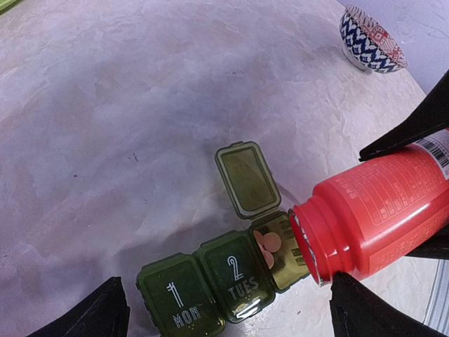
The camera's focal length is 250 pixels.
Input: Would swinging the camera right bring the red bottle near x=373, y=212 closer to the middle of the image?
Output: yes
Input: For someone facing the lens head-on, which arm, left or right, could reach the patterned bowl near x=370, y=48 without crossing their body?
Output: left
